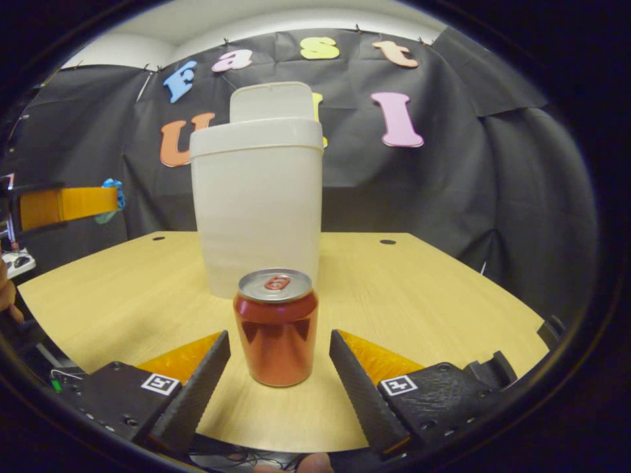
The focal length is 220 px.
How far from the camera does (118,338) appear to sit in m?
0.144

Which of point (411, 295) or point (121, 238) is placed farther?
point (121, 238)

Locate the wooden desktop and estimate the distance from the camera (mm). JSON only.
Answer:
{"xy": [136, 295], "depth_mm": 260}

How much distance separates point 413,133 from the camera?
2.148 feet

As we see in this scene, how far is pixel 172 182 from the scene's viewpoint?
2.573ft

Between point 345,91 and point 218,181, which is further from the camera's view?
point 345,91

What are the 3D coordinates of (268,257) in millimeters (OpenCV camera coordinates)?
(-64, 32, 283)

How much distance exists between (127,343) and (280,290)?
0.229 metres

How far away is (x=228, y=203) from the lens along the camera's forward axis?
254 millimetres

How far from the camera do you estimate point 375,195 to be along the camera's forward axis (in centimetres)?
74.7

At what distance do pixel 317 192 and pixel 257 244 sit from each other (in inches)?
4.53

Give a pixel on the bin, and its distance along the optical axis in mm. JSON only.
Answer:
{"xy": [256, 206], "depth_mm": 259}

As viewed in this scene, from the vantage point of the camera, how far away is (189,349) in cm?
9.4

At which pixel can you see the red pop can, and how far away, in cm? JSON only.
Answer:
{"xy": [275, 326], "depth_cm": 11.9}

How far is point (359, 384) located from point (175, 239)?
82.9 centimetres

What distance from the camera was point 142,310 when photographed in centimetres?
22.1

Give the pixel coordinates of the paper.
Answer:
[120,200]

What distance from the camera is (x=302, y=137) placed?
24.2cm

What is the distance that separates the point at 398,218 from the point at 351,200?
200 millimetres

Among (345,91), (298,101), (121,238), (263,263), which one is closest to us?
(263,263)

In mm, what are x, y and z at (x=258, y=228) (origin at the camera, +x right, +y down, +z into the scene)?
(-74, -13, 268)
